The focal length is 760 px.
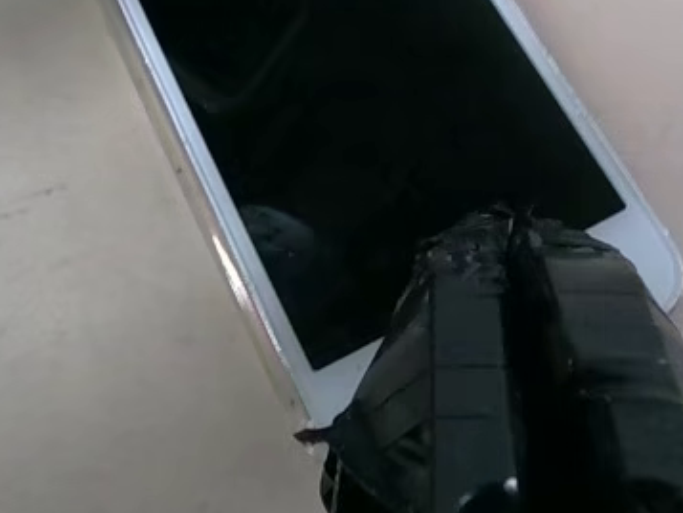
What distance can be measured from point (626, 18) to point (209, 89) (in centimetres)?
6.6

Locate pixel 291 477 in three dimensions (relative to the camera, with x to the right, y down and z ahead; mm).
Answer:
(-6, 29, 103)

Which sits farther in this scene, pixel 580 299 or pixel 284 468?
pixel 284 468

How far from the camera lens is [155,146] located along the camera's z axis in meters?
0.12

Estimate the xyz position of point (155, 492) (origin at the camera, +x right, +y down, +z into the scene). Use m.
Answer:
(-0.024, 0.031, 0.105)

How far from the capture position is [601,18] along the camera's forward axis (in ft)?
0.37

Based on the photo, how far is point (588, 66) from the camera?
112 millimetres

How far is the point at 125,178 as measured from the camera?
11.5 cm

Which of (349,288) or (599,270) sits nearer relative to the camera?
(599,270)

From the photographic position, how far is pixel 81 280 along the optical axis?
113 mm

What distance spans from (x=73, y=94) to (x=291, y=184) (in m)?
0.04

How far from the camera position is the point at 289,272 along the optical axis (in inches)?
4.29

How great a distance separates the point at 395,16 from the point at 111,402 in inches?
2.77

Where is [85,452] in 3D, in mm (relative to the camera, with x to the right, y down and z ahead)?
(-34, 26, 107)

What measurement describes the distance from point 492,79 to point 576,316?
0.190 feet

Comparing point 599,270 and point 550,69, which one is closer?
point 599,270

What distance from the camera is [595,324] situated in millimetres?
66

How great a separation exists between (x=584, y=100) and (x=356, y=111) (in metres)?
0.04

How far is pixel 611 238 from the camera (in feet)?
0.35

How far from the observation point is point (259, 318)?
108 mm
